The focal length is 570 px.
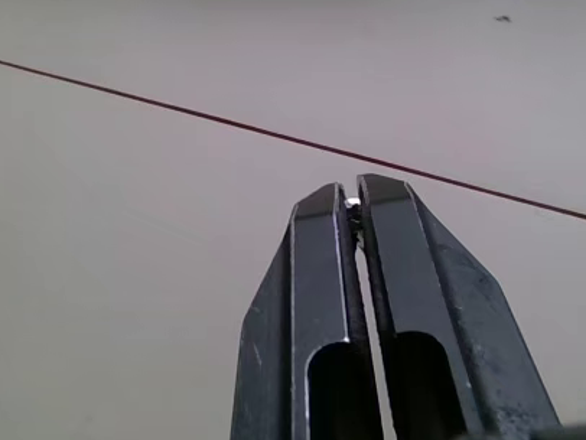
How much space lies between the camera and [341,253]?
0.252 ft

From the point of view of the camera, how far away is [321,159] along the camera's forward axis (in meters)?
0.222

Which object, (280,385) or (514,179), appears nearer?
(280,385)

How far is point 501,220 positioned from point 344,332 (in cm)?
13.8

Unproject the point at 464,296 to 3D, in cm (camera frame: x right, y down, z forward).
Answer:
(2.0, 0.9, 6.7)

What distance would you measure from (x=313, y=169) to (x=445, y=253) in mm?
149

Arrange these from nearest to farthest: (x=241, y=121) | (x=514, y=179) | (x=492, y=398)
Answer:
1. (x=492, y=398)
2. (x=514, y=179)
3. (x=241, y=121)

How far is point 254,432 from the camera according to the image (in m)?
0.061

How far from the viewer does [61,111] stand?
278 mm

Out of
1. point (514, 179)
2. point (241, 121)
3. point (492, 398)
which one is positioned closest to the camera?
point (492, 398)

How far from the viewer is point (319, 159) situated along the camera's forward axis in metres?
0.222

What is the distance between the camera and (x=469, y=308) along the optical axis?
0.215ft

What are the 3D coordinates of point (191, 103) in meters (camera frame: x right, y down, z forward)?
(-0.047, -0.054, 0.259)

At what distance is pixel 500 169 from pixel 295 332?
155 mm

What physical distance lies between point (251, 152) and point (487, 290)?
17.4 centimetres

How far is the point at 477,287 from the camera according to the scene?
6.8cm

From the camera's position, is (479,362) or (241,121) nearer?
(479,362)

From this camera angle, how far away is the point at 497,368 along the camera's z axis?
6.0cm

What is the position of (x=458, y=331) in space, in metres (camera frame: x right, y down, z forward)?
(0.018, 0.012, 0.063)

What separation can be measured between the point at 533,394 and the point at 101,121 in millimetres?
246

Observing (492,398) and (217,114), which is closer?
(492,398)

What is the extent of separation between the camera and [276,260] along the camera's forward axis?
0.259ft

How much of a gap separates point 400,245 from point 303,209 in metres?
0.019
